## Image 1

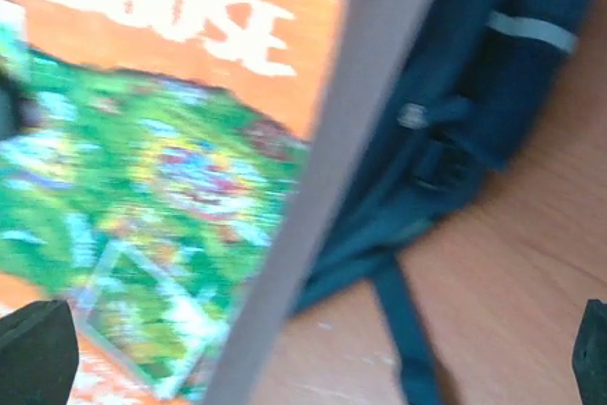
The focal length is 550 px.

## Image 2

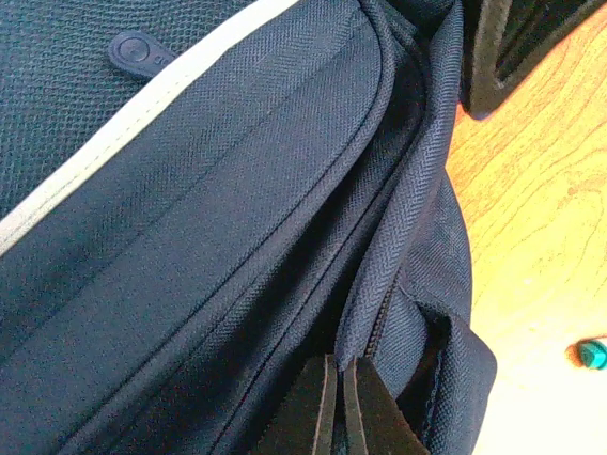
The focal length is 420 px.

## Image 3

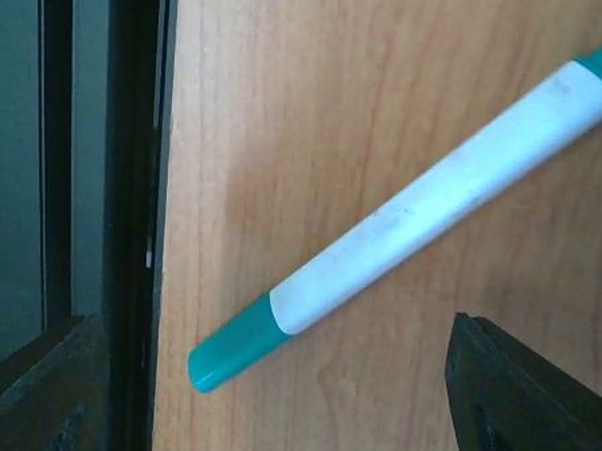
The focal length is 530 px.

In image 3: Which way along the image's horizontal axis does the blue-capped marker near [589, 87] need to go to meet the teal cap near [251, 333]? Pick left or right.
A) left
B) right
A)

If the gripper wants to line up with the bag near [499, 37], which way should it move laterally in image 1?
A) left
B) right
B)

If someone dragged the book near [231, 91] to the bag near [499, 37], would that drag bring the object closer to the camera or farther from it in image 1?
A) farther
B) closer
A)

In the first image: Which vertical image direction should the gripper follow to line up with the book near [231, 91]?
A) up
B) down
A)

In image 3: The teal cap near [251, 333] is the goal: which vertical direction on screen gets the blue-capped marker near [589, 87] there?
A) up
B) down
B)

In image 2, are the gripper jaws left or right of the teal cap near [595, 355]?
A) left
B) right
A)

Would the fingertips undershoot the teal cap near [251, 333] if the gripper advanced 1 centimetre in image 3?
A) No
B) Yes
B)

